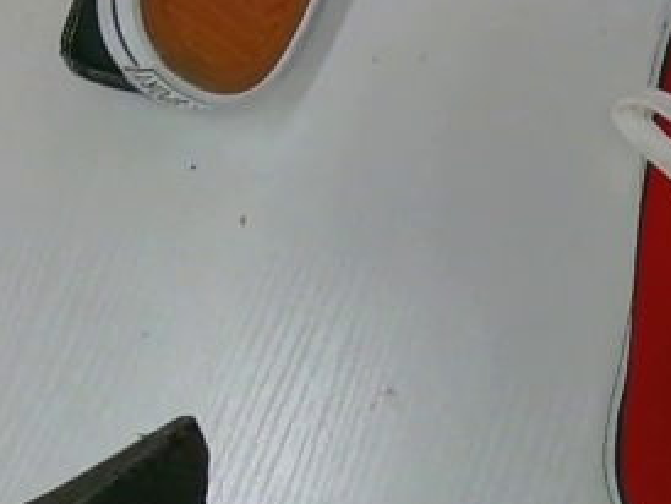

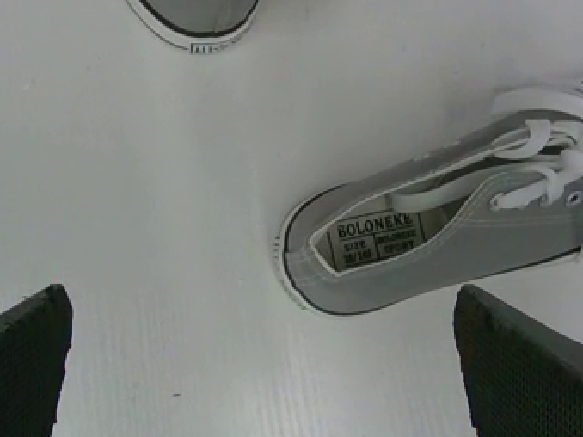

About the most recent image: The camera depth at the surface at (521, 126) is 303 millimetres.
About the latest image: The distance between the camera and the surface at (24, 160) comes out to 341 millimetres.
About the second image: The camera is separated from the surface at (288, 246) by 328 millimetres.
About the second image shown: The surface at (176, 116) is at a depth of 356 millimetres.
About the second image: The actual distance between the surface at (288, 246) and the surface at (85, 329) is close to 111 millimetres.
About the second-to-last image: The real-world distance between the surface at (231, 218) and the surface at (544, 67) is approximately 126 millimetres.
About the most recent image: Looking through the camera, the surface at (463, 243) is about 313 millimetres away.
